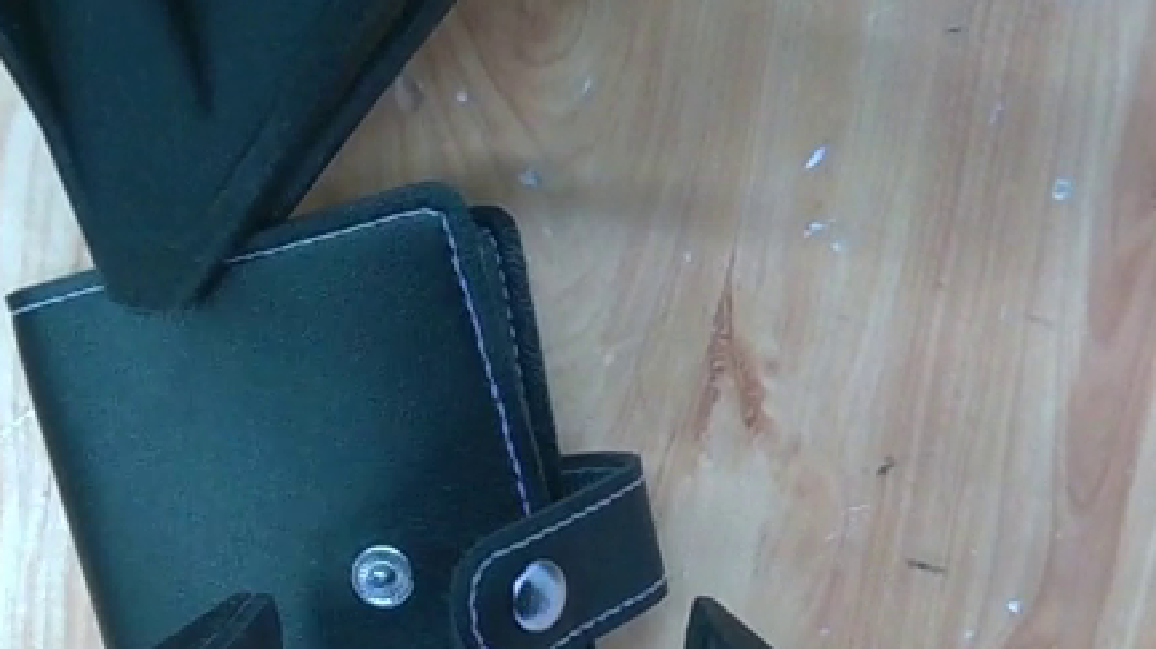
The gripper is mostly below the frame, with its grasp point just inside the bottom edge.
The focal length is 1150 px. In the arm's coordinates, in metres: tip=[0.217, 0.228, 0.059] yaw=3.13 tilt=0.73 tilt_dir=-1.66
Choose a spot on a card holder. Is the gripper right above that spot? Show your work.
Card holder: at (303, 428)
Going straight down, the gripper lands at: (469, 618)
Offset right in the picture: about -0.023 m
Offset up in the picture: about 0.024 m
Picture right, in the arm's axes = (cos(yaw), sin(yaw)) = (cos(3.13), sin(3.13)) = (-1.000, 0.012)
Picture up, in the arm's axes = (-sin(yaw), cos(yaw)) = (-0.012, -1.000)
Move = offset right * picture right + offset up * picture up = -0.023 * (-1.000, 0.012) + 0.024 * (-0.012, -1.000) = (0.023, -0.024) m
Goal = tip + move = (0.217, 0.228) + (0.023, -0.024) = (0.240, 0.204) m
Length of the move = sqrt(0.023^2 + (-0.024)^2) = 0.033 m
Lined up (within 0.02 m)? 0.033 >= 0.02, so no
